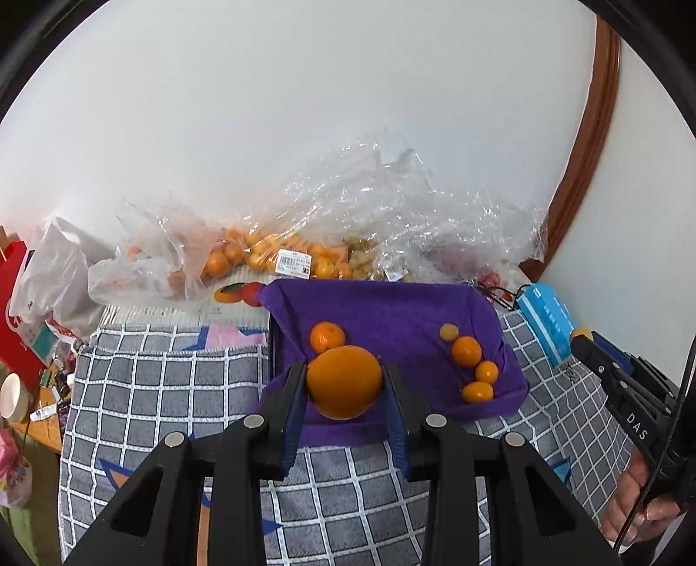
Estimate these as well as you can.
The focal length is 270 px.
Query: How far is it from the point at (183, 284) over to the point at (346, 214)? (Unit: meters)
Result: 0.260
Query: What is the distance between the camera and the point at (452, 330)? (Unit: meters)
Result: 0.357
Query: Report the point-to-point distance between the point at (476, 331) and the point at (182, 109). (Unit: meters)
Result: 0.573
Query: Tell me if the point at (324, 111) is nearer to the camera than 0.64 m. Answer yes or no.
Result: yes
